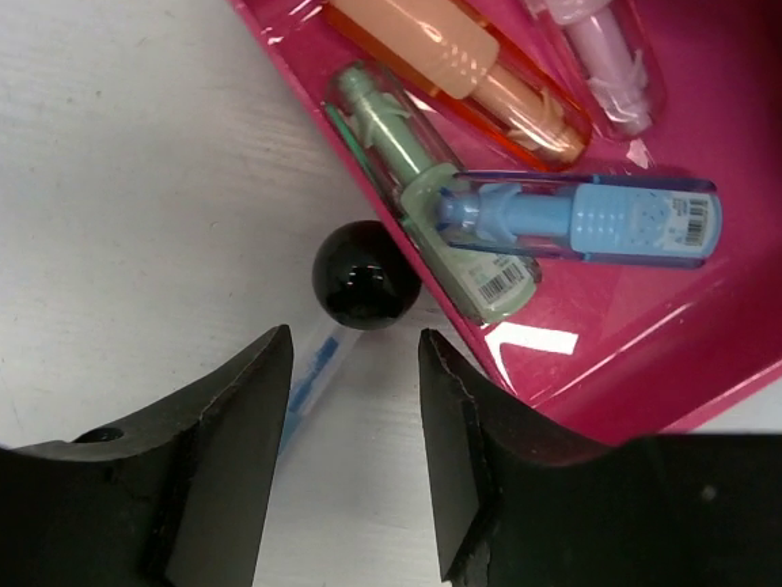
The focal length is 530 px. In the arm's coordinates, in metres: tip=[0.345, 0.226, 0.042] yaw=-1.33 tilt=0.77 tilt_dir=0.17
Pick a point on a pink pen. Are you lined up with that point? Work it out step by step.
Pink pen: at (580, 18)
Going straight down, the gripper lands at: (352, 324)
Gap right in the image ≈ 0.061 m
Gap up in the image ≈ 0.088 m
Image right, in the arm's axes = (cos(yaw), sin(yaw)) = (cos(-1.33), sin(-1.33)) = (0.238, -0.971)
Image up, in the arm's axes = (-sin(yaw), cos(yaw)) = (0.971, 0.238)
Move = gap right × image right + gap up × image up = 0.061 × (0.238, -0.971) + 0.088 × (0.971, 0.238) = (0.100, -0.038) m
Goal = tip + move = (0.345, 0.226) + (0.100, -0.038) = (0.445, 0.188) m
Length of the move = √(0.100² + (-0.038)²) = 0.107 m
Lined up (within 0.02 m)? 0.107 ≥ 0.02, so no
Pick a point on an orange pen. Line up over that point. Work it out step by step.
Orange pen: at (458, 59)
Going straight down, the gripper lands at: (352, 324)
Gap right in the image ≈ 0.028 m
Gap up in the image ≈ 0.077 m
Image right, in the arm's axes = (cos(yaw), sin(yaw)) = (cos(-1.33), sin(-1.33)) = (0.238, -0.971)
Image up, in the arm's axes = (-sin(yaw), cos(yaw)) = (0.971, 0.238)
Move = gap right × image right + gap up × image up = 0.028 × (0.238, -0.971) + 0.077 × (0.971, 0.238) = (0.081, -0.009) m
Goal = tip + move = (0.345, 0.226) + (0.081, -0.009) = (0.426, 0.217) m
Length of the move = √(0.081² + (-0.009)²) = 0.081 m
Lined up before the move (within 0.02 m)? 0.081 ≥ 0.02, so no
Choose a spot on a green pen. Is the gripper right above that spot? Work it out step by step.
Green pen: at (431, 201)
Going straight down, the gripper lands at: (352, 324)
Gap right in the image ≈ 0.022 m
Gap up in the image ≈ 0.039 m
Image right, in the arm's axes = (cos(yaw), sin(yaw)) = (cos(-1.33), sin(-1.33)) = (0.238, -0.971)
Image up, in the arm's axes = (-sin(yaw), cos(yaw)) = (0.971, 0.238)
Move = gap right × image right + gap up × image up = 0.022 × (0.238, -0.971) + 0.039 × (0.971, 0.238) = (0.043, -0.012) m
Goal = tip + move = (0.345, 0.226) + (0.043, -0.012) = (0.388, 0.214) m
Length of the move = √(0.043² + (-0.012)²) = 0.045 m
Lined up (within 0.02 m)? 0.045 ≥ 0.02, so no
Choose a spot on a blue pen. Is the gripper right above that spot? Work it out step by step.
Blue pen: at (593, 219)
Going straight down, the gripper lands at: (352, 324)
Gap right in the image ≈ 0.065 m
Gap up in the image ≈ 0.034 m
Image right, in the arm's axes = (cos(yaw), sin(yaw)) = (cos(-1.33), sin(-1.33)) = (0.238, -0.971)
Image up, in the arm's axes = (-sin(yaw), cos(yaw)) = (0.971, 0.238)
Move = gap right × image right + gap up × image up = 0.065 × (0.238, -0.971) + 0.034 × (0.971, 0.238) = (0.048, -0.055) m
Goal = tip + move = (0.345, 0.226) + (0.048, -0.055) = (0.393, 0.171) m
Length of the move = √(0.048² + (-0.055)²) = 0.073 m
Lined up (within 0.02 m)? 0.073 ≥ 0.02, so no
